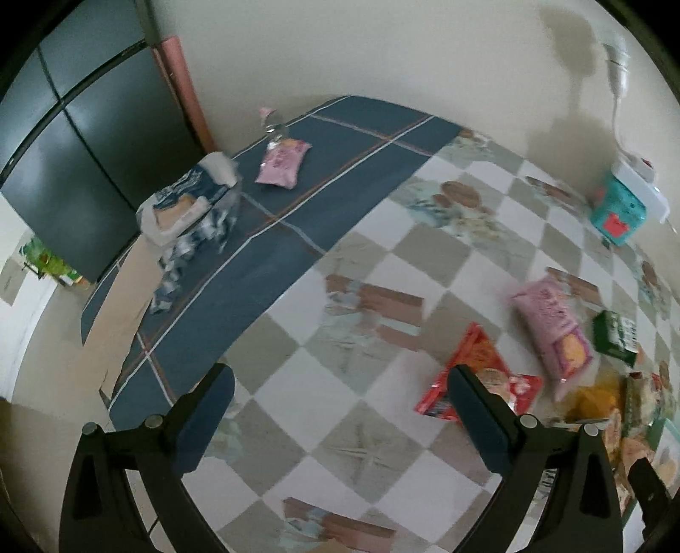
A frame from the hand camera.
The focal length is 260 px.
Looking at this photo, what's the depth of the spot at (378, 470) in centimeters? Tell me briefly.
Roughly 16.0 centimetres.
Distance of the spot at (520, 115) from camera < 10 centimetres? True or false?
false
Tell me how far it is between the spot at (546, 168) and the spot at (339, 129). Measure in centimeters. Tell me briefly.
36.4 centimetres
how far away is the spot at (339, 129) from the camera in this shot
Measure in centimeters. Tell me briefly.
Maybe 37.9 centimetres.
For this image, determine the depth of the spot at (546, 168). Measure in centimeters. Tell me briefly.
29.8 centimetres or so.
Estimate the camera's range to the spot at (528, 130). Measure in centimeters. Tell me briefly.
I'd say 27.8 centimetres.
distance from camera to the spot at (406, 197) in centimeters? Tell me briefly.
About 28.2 centimetres from the camera.
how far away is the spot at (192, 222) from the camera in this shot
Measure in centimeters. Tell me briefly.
It's about 27.0 centimetres away.
